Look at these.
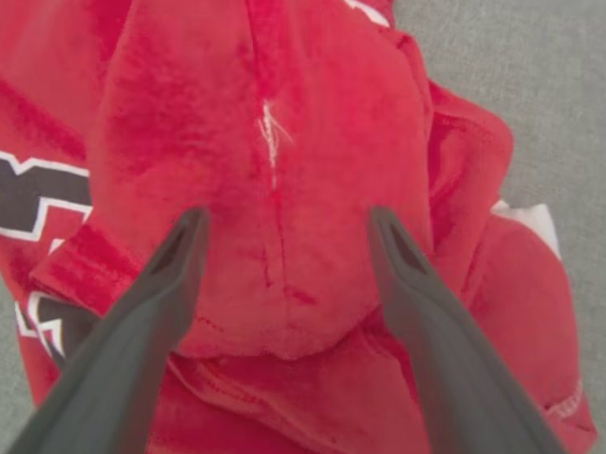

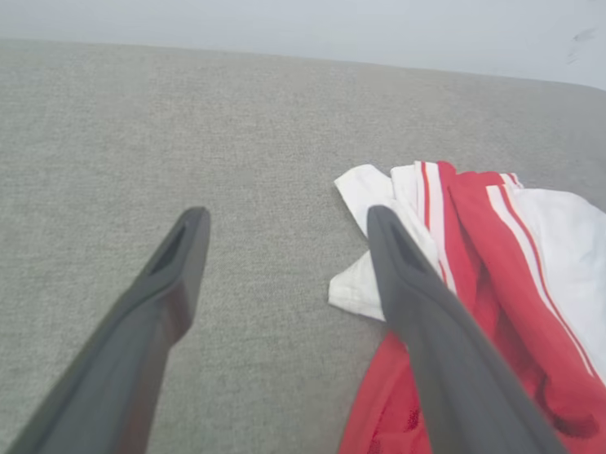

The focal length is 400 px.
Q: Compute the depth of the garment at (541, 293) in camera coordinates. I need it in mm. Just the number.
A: 226
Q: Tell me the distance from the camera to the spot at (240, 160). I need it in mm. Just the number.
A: 284
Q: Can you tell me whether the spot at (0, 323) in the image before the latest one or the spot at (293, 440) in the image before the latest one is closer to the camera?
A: spot at (293, 440) in the image before the latest one
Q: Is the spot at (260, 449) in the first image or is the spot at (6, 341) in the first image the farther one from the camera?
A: spot at (6, 341) in the first image
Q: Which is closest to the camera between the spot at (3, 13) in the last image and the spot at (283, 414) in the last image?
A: spot at (283, 414) in the last image
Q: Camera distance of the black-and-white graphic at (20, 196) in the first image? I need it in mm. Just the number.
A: 142
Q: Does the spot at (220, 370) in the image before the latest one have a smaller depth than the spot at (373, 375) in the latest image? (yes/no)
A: Yes
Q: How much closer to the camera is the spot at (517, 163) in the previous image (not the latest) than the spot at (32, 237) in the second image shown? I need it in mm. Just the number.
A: 37
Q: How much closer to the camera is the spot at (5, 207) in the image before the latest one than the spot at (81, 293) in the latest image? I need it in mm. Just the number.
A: 61
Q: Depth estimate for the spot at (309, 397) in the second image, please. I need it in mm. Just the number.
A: 198
